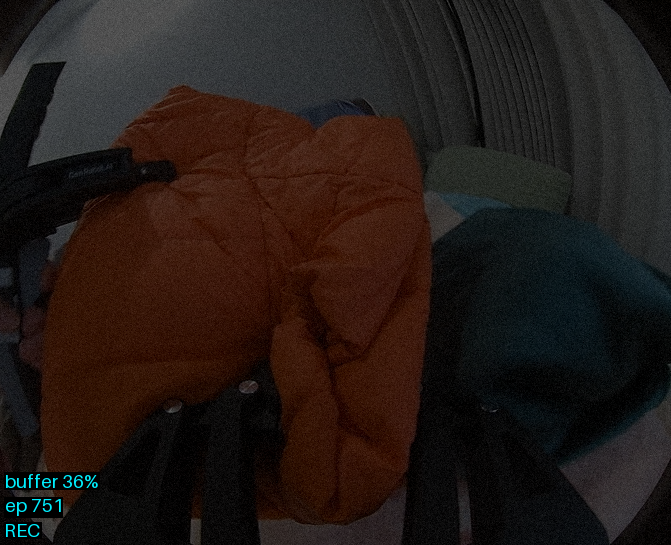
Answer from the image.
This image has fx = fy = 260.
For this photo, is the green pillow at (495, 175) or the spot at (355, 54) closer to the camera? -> green pillow at (495, 175)
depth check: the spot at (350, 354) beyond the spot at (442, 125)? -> Nope.
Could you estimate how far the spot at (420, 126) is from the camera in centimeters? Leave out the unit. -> 105
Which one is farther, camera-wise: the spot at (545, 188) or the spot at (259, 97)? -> spot at (259, 97)
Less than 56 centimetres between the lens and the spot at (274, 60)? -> Nope.
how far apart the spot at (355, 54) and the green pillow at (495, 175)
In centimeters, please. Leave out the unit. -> 95
